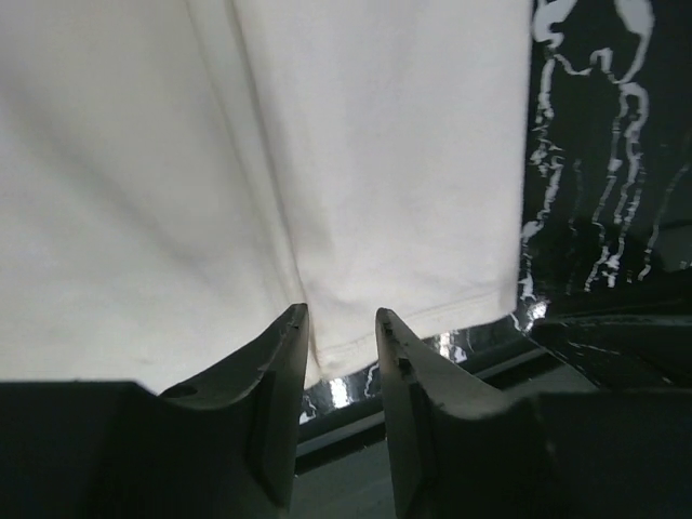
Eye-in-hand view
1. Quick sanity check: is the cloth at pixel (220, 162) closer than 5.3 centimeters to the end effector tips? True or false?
False
